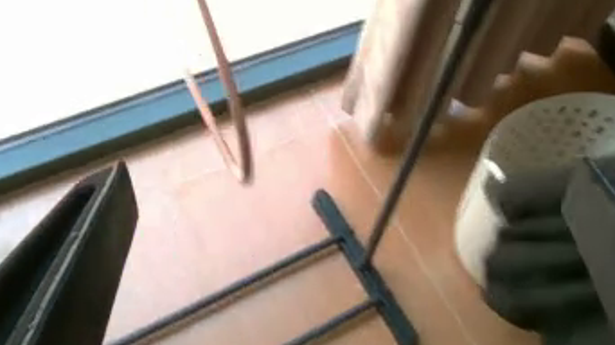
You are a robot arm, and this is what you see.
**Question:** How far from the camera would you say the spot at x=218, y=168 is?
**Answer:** The spot at x=218, y=168 sits about 138.2 cm away.

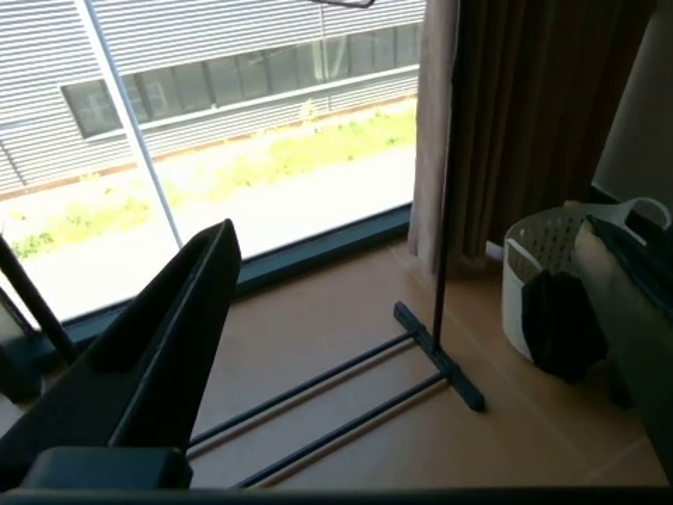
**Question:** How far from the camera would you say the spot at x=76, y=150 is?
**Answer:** The spot at x=76, y=150 sits about 121.8 cm away.

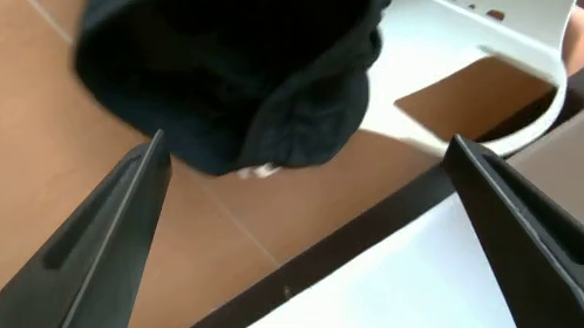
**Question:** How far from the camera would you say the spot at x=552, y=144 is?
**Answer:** The spot at x=552, y=144 sits about 74.8 cm away.

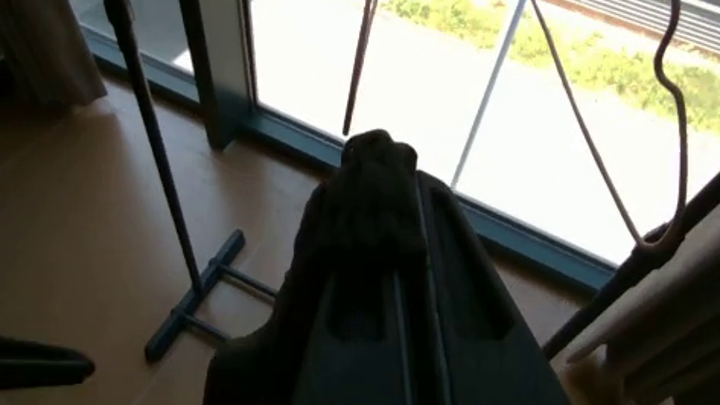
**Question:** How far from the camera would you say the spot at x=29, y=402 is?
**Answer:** The spot at x=29, y=402 sits about 108.1 cm away.

